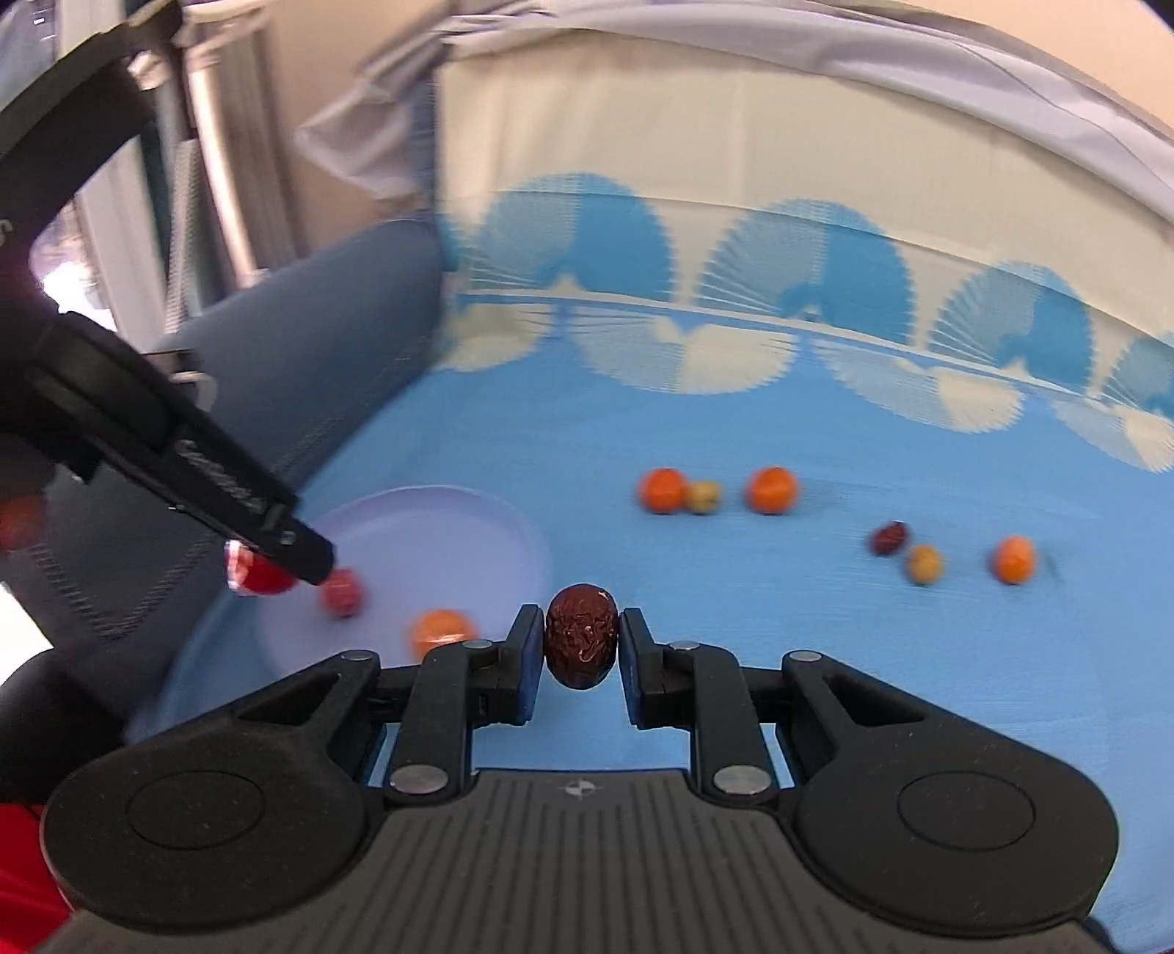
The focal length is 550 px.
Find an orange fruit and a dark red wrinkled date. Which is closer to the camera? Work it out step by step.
Orange fruit: at (772, 492), depth ~ 40.6 cm
Dark red wrinkled date: at (580, 641), depth ~ 13.2 cm
Compare the depths: 13.2 < 40.6
Closer: dark red wrinkled date
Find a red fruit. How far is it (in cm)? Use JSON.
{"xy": [254, 574], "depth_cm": 18.5}
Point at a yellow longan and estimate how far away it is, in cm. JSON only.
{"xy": [927, 564], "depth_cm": 33.4}
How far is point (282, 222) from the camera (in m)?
0.887
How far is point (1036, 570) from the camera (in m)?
0.330
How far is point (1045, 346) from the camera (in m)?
0.512
